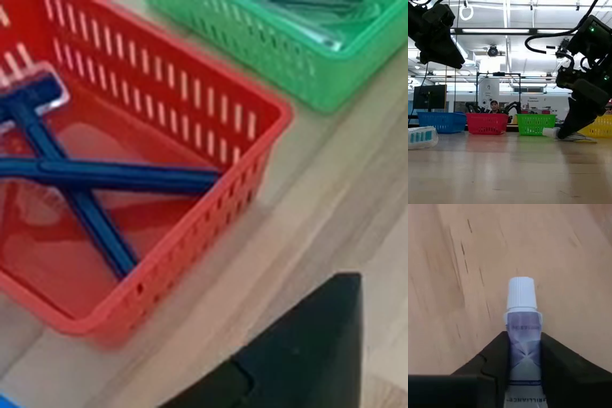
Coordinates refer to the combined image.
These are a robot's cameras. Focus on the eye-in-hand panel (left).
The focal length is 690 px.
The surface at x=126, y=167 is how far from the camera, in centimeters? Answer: 29.8 cm
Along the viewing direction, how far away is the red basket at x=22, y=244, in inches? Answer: 12.1 in
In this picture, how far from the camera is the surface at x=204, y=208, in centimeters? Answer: 24.6 cm
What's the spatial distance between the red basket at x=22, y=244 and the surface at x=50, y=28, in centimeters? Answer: 9.9 cm
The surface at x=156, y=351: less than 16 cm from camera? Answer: no
